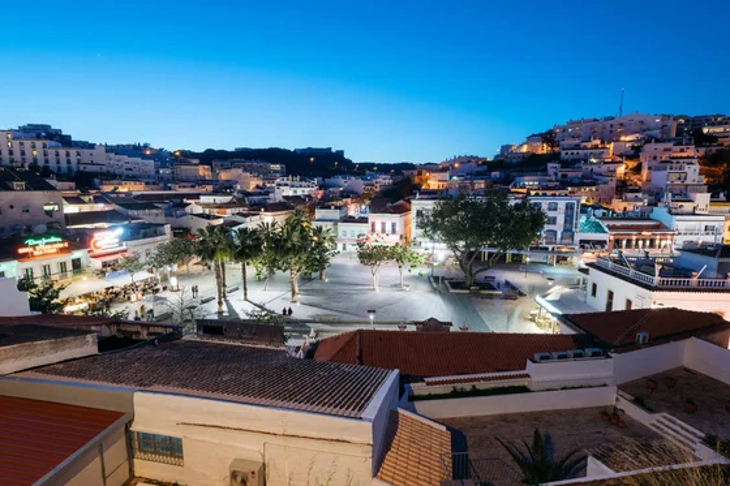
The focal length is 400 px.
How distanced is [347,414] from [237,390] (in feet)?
8.89

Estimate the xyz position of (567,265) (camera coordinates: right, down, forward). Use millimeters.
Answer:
(24447, 2682, 48906)

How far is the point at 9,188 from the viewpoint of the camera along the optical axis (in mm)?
41463

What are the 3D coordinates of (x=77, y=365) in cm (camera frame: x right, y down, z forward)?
(-766, 327, 1062)

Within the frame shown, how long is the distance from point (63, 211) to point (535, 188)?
6286cm

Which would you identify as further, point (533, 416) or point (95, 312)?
point (95, 312)

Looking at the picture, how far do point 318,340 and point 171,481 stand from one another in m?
12.6

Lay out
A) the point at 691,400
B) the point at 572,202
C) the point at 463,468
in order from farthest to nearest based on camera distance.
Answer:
the point at 572,202, the point at 691,400, the point at 463,468

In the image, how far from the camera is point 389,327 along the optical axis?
28397mm

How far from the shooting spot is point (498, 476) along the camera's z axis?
11.3 meters

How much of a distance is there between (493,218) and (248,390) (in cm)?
3231

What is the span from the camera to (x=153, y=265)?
1505 inches

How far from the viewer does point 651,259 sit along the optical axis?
91.8ft

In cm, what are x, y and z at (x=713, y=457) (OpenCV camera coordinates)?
(876, 540, 1030)

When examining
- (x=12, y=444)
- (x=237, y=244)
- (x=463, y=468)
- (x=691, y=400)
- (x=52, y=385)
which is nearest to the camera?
(x=12, y=444)

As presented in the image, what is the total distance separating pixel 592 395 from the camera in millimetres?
15347

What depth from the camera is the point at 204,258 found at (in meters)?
32.0

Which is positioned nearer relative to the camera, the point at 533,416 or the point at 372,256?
the point at 533,416

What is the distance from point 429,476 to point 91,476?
6.60 metres

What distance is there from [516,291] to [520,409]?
24.0m

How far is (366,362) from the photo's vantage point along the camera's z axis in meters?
17.0

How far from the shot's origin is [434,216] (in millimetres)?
40687

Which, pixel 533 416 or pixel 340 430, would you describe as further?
pixel 533 416
